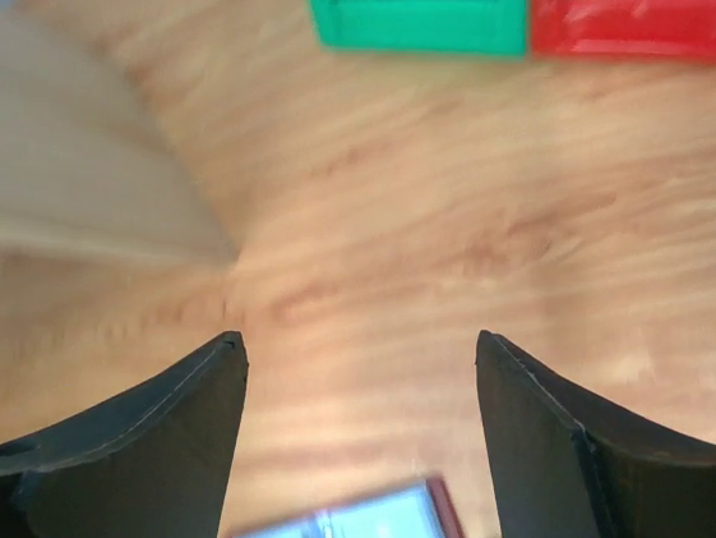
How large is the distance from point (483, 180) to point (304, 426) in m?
0.180

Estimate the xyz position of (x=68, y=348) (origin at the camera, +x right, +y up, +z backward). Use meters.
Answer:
(-0.232, -0.064, -0.436)

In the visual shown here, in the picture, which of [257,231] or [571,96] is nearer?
[571,96]

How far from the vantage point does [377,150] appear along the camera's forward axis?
33.3 centimetres

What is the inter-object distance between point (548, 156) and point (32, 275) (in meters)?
0.422

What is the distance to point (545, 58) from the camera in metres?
0.293

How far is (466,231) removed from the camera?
0.303 metres

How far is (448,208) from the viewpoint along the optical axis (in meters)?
0.309

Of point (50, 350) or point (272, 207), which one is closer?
point (272, 207)

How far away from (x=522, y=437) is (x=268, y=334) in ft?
0.875

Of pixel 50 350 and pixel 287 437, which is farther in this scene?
pixel 50 350

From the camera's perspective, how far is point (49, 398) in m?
0.440

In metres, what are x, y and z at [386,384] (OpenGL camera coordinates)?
(0.016, -0.066, -0.315)

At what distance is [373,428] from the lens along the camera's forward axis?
1.035 ft

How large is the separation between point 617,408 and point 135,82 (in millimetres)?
439

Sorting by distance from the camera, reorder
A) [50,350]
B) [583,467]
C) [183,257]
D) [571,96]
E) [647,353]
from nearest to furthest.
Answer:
[583,467], [647,353], [571,96], [183,257], [50,350]

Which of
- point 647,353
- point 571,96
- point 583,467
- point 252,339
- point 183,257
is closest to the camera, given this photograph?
point 583,467

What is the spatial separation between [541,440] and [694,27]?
218 mm

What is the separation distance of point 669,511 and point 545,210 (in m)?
0.247

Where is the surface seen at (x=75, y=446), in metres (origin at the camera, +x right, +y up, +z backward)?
(-0.038, -0.024, -0.074)

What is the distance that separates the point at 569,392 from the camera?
98 mm

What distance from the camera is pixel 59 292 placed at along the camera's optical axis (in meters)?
0.447

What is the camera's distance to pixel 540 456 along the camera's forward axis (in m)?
0.093
